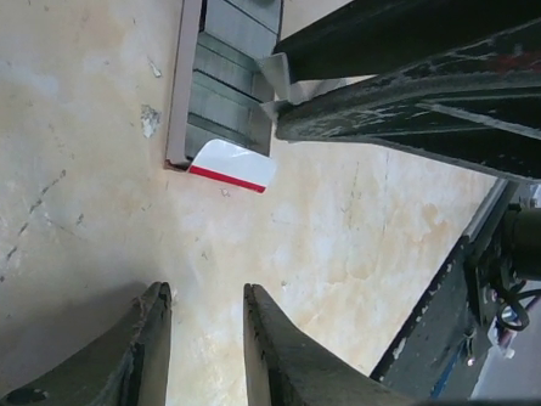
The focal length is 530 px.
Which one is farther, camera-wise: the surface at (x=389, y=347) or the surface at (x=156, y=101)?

The surface at (x=389, y=347)

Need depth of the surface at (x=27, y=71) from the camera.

11.5 cm

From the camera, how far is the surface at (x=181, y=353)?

15.8 cm

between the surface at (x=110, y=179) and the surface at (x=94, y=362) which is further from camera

The surface at (x=110, y=179)

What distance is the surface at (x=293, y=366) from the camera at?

8.7 cm

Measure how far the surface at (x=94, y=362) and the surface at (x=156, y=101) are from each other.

8.5 cm

